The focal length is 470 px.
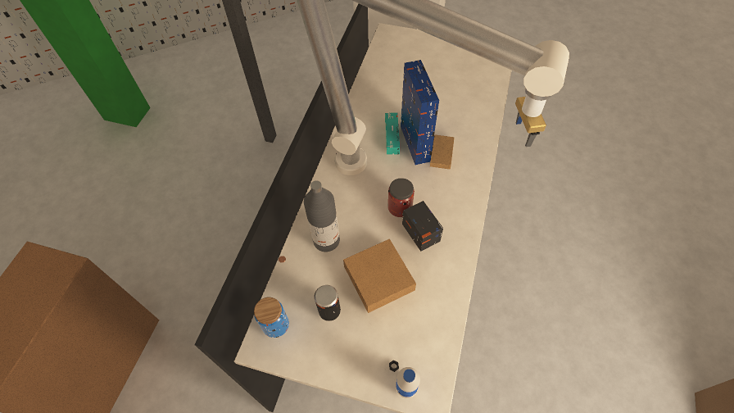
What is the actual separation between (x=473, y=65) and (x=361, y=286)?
111.2 cm

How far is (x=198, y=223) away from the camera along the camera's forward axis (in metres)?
2.63

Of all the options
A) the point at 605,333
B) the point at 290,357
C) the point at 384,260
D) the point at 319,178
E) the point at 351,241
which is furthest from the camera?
the point at 605,333

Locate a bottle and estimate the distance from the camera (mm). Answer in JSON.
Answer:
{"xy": [322, 217], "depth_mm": 1348}

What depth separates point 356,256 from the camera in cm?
145.5

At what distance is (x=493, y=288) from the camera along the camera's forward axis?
2388mm

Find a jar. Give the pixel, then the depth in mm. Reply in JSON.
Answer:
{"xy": [400, 196], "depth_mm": 1491}

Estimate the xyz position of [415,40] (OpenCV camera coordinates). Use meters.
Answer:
(0.213, -0.726, 2.073)

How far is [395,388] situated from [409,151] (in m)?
0.83

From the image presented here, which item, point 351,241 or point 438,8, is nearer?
point 438,8

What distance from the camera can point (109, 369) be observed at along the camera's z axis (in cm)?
202.9

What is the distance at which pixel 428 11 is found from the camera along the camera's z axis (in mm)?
1081

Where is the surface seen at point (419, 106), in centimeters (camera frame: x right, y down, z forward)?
(16.4, -31.2, 147.3)

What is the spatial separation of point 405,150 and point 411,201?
28.6 centimetres

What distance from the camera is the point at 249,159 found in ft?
9.39

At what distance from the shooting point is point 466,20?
1.08 metres

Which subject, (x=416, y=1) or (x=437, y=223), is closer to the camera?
(x=416, y=1)

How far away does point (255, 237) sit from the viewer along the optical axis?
1435 millimetres

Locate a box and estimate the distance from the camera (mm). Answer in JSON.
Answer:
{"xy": [441, 152], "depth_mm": 1707}

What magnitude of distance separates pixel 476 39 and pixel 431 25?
0.11 metres
